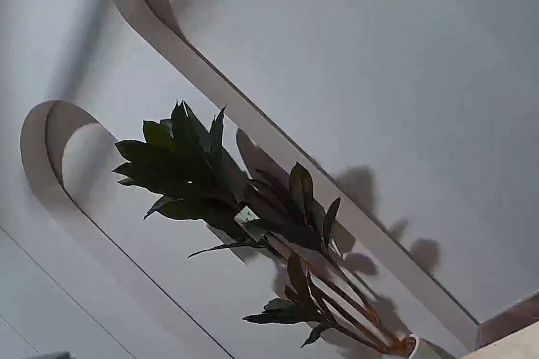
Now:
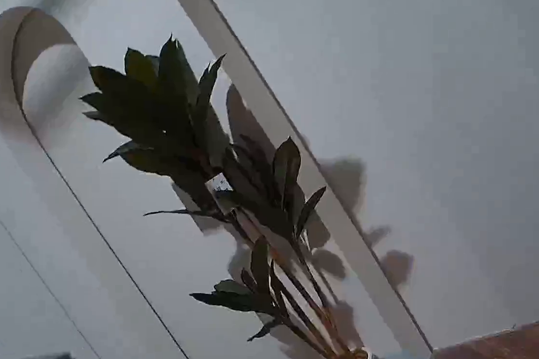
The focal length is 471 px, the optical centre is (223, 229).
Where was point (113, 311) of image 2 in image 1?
[180, 351]
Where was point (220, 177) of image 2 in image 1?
[246, 210]
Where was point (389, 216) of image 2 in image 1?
[406, 209]
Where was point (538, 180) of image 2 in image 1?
[529, 146]
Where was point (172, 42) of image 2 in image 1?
[180, 105]
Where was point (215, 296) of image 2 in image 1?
[265, 315]
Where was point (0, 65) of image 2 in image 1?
[38, 155]
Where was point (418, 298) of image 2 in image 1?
[452, 278]
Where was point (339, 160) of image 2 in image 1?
[348, 171]
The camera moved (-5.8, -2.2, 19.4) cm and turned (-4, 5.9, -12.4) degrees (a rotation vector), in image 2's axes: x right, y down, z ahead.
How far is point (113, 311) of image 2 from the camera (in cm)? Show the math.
Match in image 1: (180, 351)
Lens distortion: small
With the camera's turn undone = (180, 351) rotated by (4, -5.9, 12.4) degrees = (110, 301)
Shift in y = 301 - 311 = -10 px
Pixels from centre = 301 - 229 = 72 px
Depth = (focal length * move down - pixels from centre * move ahead) / shift = (471 * (-2.2) - 72 * 19.4) / (-10) = (-1036.2 - 1396.8) / (-10) = -2433 / (-10) = 243.3 cm
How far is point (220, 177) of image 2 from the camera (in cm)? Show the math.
Match in image 1: (246, 210)
Lens distortion: small
With the camera's turn undone = (246, 210) rotated by (4, -5.9, 12.4) degrees = (205, 177)
Shift in x = 205 - 220 = -15 px
Pixels from centre = 205 - 223 = -18 px
Depth = (focal length * move right - pixels from centre * move ahead) / shift = (471 * (-5.8) - (-18) * 19.4) / (-15) = (-2731.8 - (-349.2)) / (-15) = -2382.6 / (-15) = 158.8 cm
